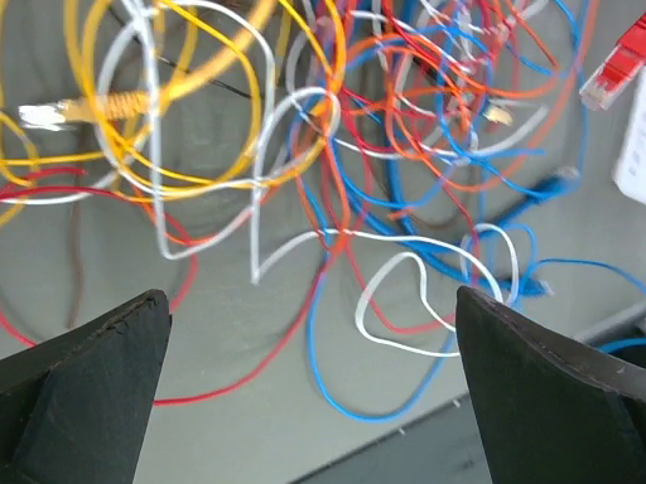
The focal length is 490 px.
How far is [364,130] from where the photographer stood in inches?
10.38

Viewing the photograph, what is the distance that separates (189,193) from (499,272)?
0.240m

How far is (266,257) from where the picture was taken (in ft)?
0.822

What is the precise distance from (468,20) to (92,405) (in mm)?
282

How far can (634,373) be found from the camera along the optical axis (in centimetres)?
8.5

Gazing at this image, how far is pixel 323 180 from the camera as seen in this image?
0.846 ft

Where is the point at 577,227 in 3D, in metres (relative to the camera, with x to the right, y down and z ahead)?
(0.206, -0.012, 0.405)

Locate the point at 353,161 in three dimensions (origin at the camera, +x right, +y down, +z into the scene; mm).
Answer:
(16, -43, 265)

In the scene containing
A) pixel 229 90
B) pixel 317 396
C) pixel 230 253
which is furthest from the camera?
pixel 317 396

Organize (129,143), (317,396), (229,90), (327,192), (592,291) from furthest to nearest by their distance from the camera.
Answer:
(592,291), (317,396), (327,192), (229,90), (129,143)

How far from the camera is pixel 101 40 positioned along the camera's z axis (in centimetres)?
18.4

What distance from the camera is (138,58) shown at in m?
0.192

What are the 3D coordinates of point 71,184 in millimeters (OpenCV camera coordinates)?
(-99, -23, 190)

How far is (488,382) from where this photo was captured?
122 millimetres

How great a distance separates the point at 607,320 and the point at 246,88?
0.420 metres

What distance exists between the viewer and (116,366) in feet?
0.358

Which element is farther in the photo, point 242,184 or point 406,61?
point 406,61

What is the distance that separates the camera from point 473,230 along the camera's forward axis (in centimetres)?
33.3

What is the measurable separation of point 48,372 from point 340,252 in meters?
0.201

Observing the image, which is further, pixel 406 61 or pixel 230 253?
pixel 406 61

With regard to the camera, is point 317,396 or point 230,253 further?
point 317,396

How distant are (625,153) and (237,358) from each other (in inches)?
13.93

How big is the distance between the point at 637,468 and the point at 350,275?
0.219 meters
